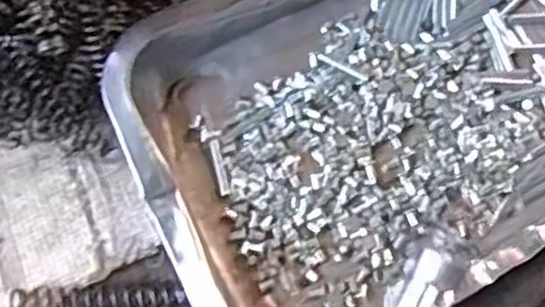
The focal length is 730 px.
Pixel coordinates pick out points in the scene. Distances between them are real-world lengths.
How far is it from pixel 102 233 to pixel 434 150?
0.542ft

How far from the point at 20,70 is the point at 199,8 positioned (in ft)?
0.285

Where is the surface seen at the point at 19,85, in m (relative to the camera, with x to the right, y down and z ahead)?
(-0.116, -0.033, 0.364)

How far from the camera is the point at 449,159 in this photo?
14.07 inches

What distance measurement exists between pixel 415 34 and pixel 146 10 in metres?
0.136

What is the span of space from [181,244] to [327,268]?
0.223 ft

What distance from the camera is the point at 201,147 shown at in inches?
14.39

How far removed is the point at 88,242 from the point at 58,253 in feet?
0.045

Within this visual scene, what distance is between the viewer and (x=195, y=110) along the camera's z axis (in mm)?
370

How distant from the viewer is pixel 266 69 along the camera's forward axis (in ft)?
1.237

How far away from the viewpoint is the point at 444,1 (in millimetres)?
383

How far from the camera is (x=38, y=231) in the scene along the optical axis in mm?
372

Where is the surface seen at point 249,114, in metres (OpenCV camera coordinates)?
(-0.010, -0.020, 0.369)

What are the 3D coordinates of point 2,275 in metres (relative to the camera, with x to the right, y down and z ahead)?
(-0.122, 0.055, 0.366)

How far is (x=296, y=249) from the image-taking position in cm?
34.9

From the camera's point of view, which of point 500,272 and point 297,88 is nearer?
point 500,272

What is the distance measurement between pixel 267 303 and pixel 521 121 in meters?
0.153

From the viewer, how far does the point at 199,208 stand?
0.354m

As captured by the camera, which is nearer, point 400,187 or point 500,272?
point 500,272

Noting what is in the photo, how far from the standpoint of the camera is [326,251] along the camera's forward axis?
1.142ft
